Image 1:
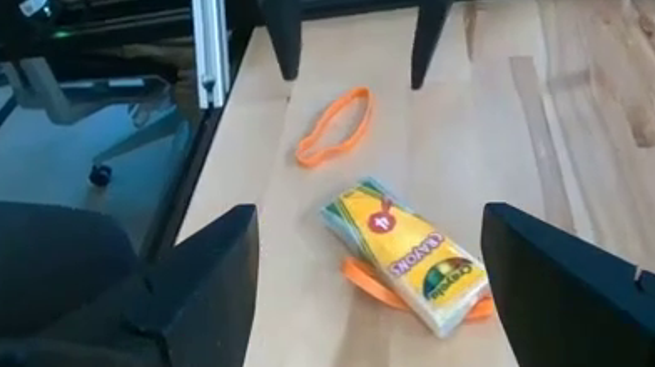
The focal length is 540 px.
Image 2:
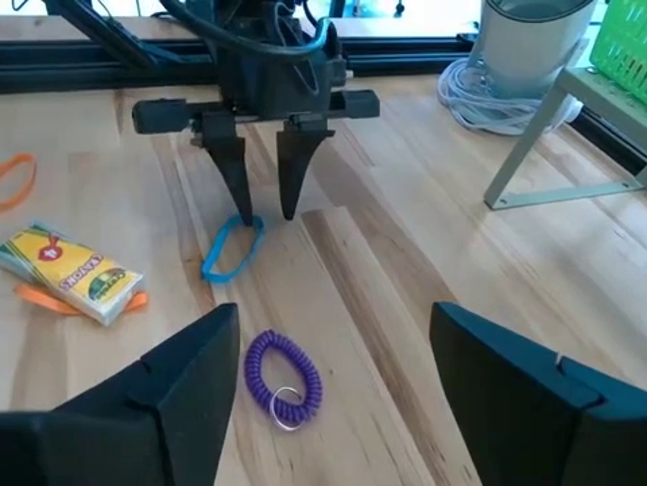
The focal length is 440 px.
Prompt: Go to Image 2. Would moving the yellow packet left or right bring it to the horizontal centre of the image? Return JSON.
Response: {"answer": "right"}

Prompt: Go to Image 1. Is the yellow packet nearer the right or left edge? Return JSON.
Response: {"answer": "right"}

